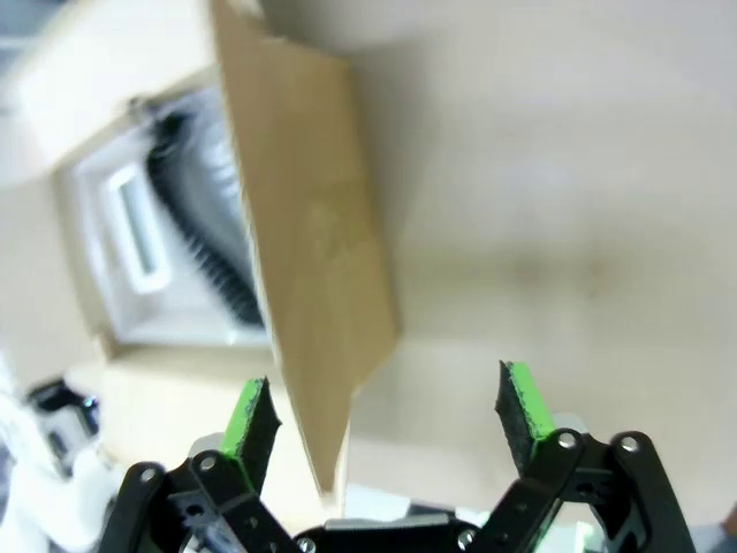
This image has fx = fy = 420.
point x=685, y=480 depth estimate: 30 centimetres
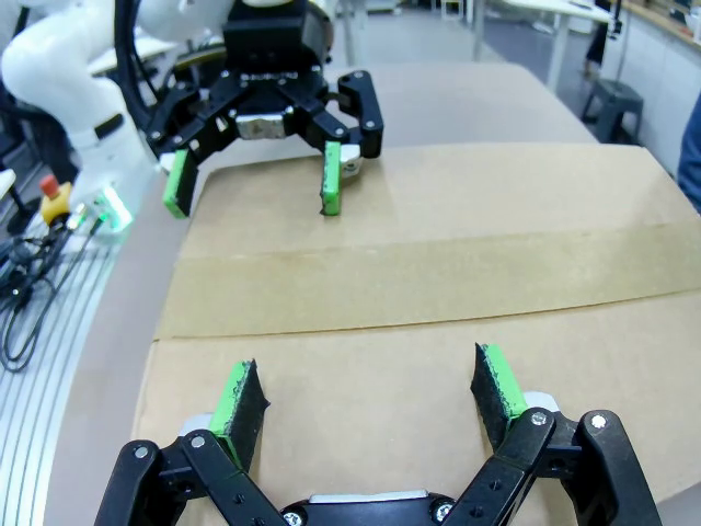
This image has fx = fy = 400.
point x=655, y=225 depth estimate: 18 centimetres
